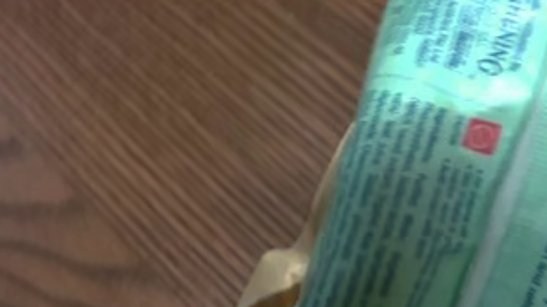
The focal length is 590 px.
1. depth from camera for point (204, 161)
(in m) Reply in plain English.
Roughly 0.173 meters.
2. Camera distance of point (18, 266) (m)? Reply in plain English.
About 0.187 meters from the camera.
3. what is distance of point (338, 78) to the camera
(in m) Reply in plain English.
0.165 meters, roughly.
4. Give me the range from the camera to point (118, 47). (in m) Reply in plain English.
Depth: 0.190 meters.
